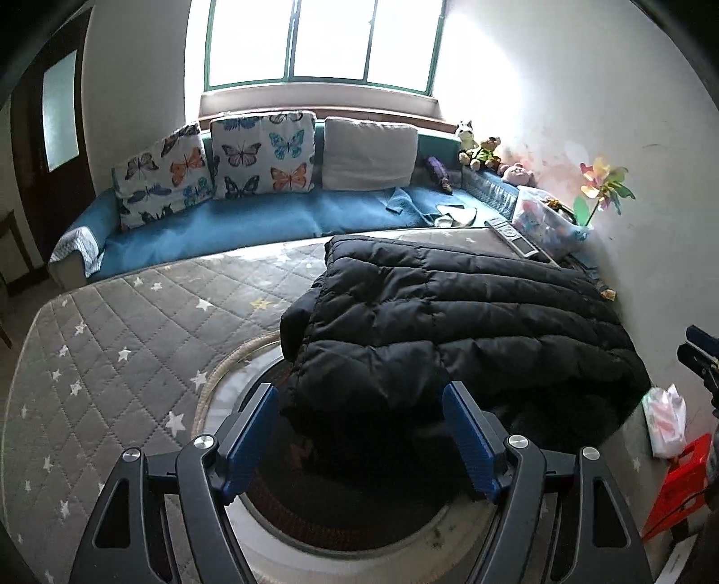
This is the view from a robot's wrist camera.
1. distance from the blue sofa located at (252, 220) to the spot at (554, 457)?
Approximately 1375 millimetres.
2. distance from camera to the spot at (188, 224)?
That's 1169 millimetres.
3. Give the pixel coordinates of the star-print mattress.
(135, 323)
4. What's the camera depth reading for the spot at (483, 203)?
It's 1578 millimetres away.
